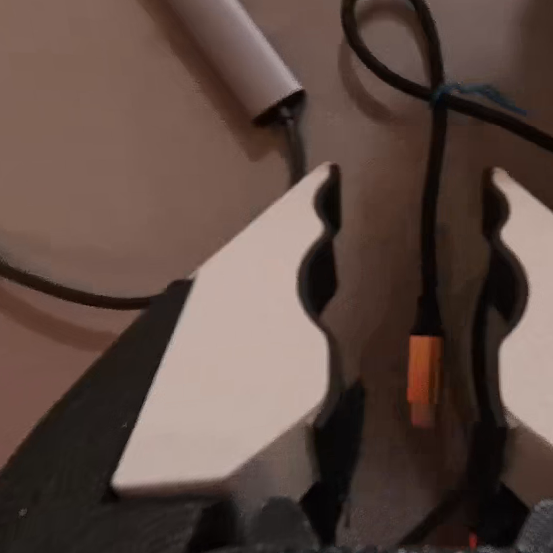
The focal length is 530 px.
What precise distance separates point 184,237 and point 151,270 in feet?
0.053

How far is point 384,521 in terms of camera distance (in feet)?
0.567

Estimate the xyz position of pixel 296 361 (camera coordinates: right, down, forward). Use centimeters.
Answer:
(0.4, 1.2, 8.1)

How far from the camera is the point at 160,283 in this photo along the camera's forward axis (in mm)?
204

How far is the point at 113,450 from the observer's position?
75 millimetres

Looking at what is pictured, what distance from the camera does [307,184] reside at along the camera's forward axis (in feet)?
0.403

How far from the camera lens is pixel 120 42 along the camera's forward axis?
21.6cm

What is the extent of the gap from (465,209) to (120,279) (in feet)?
0.409

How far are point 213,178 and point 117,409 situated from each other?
0.131 meters

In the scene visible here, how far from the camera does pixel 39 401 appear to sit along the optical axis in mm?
216

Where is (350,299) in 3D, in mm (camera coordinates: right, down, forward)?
(26, 7, 181)

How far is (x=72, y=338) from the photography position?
21.4cm

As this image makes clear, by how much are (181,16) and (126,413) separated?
0.166 meters

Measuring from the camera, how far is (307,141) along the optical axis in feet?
0.621

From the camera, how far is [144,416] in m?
0.078

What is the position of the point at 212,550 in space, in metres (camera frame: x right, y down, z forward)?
(-0.006, 0.032, 0.070)
